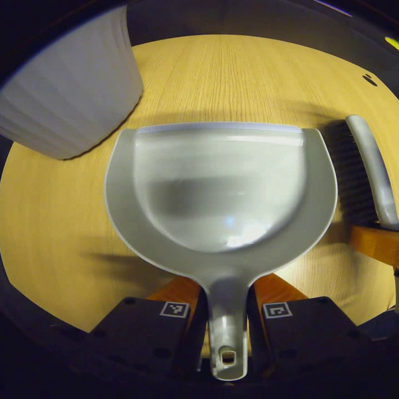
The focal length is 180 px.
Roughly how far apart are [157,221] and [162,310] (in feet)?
0.30

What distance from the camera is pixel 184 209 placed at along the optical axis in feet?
0.49

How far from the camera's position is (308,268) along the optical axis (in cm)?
12.9

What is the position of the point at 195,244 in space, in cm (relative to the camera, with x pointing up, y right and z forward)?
(-4.2, -0.4, 14.5)

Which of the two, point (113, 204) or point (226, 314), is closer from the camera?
point (226, 314)

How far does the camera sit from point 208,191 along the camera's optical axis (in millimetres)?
150

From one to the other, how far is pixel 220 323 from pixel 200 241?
0.255 ft

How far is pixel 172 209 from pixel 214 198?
0.122 ft

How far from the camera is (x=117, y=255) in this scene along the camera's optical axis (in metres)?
0.14

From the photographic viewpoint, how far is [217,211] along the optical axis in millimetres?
148

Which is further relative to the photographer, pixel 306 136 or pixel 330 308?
pixel 306 136

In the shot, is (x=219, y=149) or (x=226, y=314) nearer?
(x=226, y=314)

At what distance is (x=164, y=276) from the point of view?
0.454 feet

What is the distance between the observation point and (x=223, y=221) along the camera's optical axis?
146mm

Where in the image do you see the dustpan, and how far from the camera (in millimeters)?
(221, 183), 150 millimeters

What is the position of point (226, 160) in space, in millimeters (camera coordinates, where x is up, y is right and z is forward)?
(39, 22, 150)

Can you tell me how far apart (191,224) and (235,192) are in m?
0.05

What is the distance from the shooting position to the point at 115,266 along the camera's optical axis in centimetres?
14.3
